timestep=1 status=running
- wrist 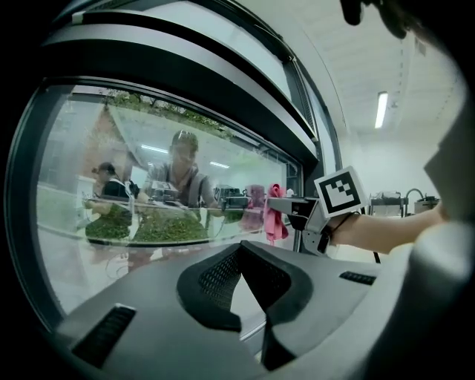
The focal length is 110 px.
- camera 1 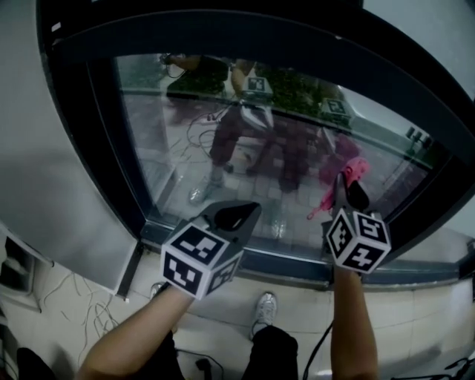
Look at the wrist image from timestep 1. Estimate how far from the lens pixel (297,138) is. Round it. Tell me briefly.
Seen from the camera, pixel (297,138) lies at a depth of 11 in.
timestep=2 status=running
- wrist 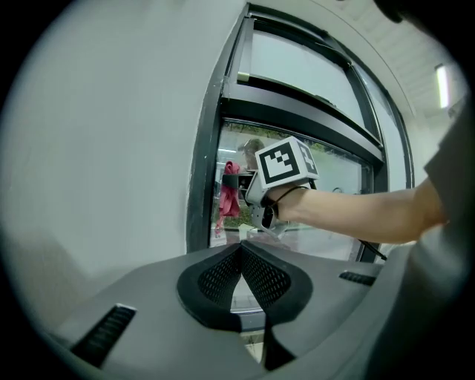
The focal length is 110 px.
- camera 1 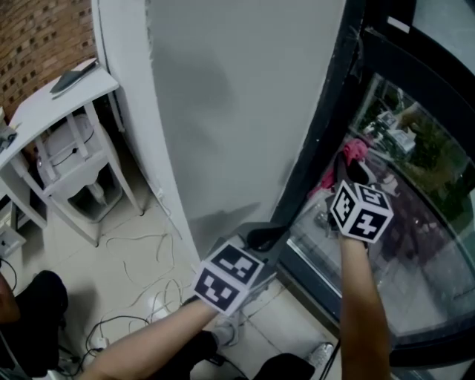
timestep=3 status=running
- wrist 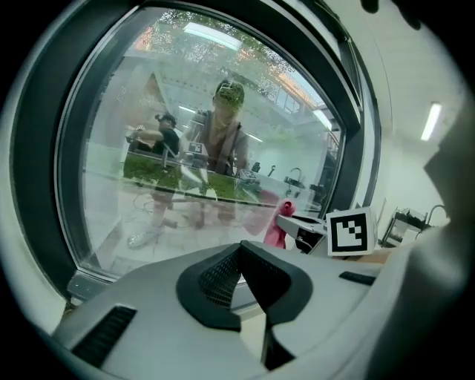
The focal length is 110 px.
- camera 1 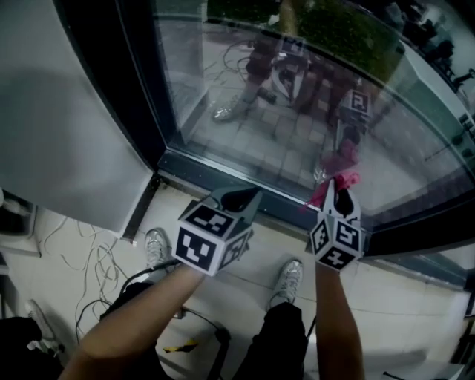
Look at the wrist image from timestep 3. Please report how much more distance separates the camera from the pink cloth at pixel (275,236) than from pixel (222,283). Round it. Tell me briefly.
The pink cloth at pixel (275,236) is farther from the camera than pixel (222,283) by 7 in.
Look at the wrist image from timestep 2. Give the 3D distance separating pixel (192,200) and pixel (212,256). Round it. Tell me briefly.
The 3D distance between pixel (192,200) and pixel (212,256) comes to 6 in.
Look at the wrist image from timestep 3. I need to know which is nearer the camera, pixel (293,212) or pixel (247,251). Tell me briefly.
For pixel (293,212) versus pixel (247,251), closer to the camera is pixel (247,251).
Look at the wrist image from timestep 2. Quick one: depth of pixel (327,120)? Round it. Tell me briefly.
Pixel (327,120) is at a depth of 11 in.
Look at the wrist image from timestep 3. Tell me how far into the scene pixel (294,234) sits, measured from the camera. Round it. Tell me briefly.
The camera sees pixel (294,234) at a depth of 8 in.
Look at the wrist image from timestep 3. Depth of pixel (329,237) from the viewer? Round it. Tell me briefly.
From where the picture was taken, pixel (329,237) is about 5 in away.
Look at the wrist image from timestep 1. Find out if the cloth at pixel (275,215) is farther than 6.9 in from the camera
yep
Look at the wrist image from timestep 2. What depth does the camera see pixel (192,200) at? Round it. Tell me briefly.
The camera sees pixel (192,200) at a depth of 8 in.
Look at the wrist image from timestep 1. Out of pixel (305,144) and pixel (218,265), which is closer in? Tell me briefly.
Of pixel (305,144) and pixel (218,265), the one in front from the camera's view is pixel (218,265).
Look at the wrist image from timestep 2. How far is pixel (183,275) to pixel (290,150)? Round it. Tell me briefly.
Pixel (183,275) and pixel (290,150) sit about 7 in from each other.
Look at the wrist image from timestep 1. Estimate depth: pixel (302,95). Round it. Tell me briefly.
The distance between the lens and pixel (302,95) is 17 in.
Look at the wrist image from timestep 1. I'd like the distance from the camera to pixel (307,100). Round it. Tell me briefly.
Pixel (307,100) has a depth from the camera of 17 in.
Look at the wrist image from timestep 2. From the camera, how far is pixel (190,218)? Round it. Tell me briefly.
Pixel (190,218) appears at a camera distance of 8 in.
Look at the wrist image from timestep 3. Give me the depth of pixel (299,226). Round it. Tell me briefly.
Relative to the camera, pixel (299,226) sits at a depth of 7 in.
